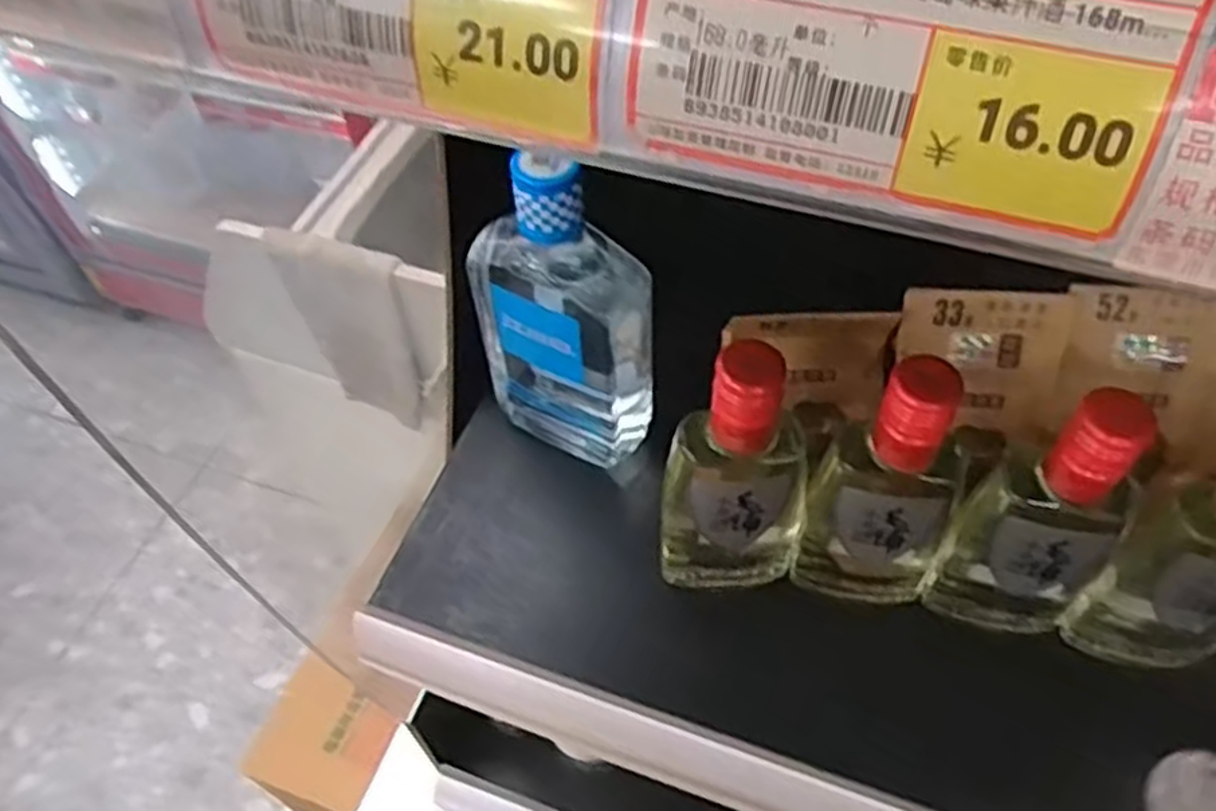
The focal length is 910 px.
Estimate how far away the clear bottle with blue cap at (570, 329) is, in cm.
44.1
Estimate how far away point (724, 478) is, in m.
0.384
